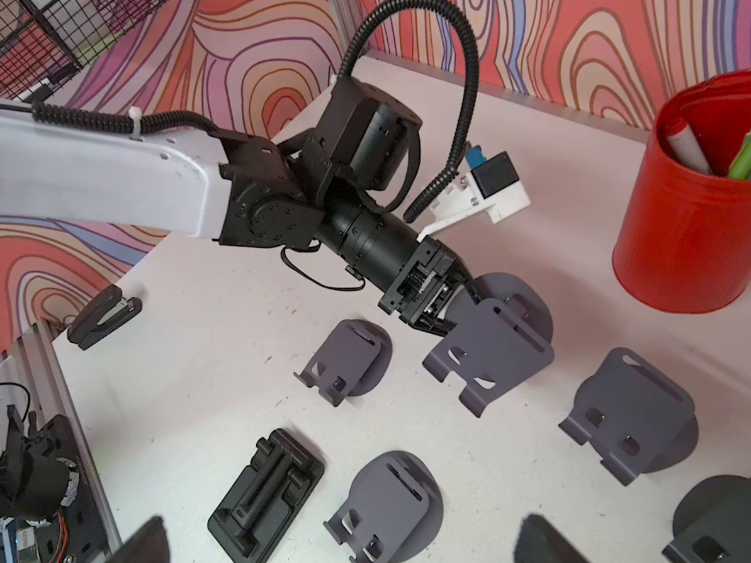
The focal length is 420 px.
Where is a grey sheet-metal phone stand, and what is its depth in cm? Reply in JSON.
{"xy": [634, 411], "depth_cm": 30.9}
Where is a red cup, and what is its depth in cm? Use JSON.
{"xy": [701, 230], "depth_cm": 31.0}
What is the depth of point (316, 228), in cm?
35.0
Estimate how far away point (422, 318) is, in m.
0.36
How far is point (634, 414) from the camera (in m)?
0.31
